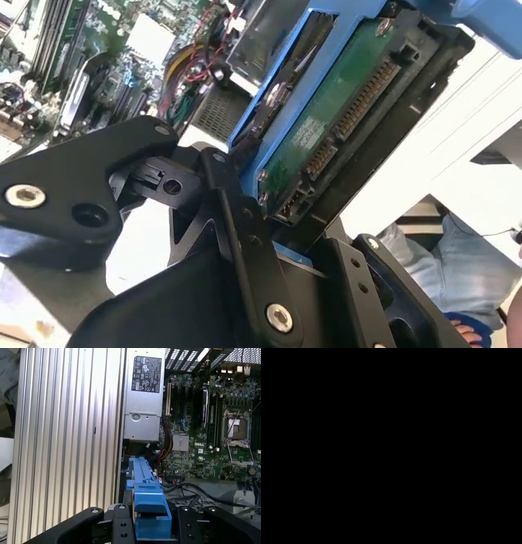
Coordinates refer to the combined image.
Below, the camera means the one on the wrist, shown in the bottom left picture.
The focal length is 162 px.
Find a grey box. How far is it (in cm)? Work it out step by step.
Pixel: (142, 393)
Endpoints: (125, 392), (162, 395)
Size in the image = √((162 - 125)² + (395 - 392)²) = 37 px
Real size ≈ 6.6 cm
Distance = focal length · real size / size in the image = 162 · 6.6 / 37 = 28.9 cm
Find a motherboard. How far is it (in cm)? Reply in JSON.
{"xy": [208, 429], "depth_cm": 44.0}
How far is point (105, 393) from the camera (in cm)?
46.6
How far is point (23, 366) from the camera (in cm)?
46.0
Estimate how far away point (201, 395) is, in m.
0.38
